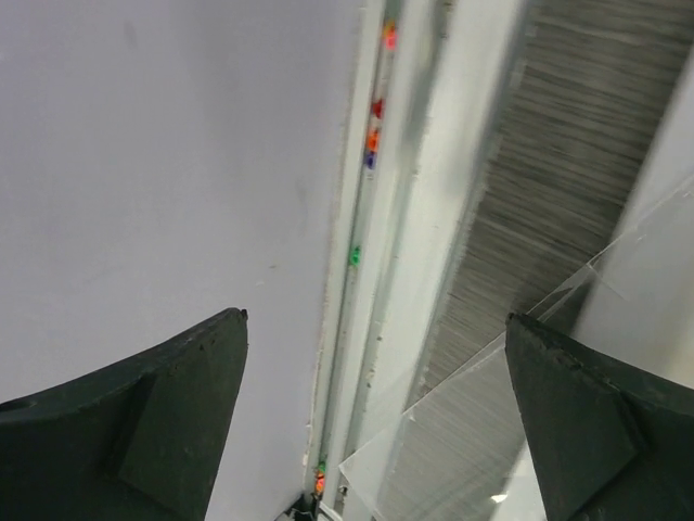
depth at the spot at pixel 414,331: 19 centimetres
the spot at pixel 400,372 z distance from camera: 21 centimetres
the spot at pixel 364,495 distance from viewpoint: 27 centimetres
which farther the spot at pixel 118,443 or the spot at pixel 464,297: the spot at pixel 464,297
distance camera to the spot at pixel 238,58: 17 centimetres
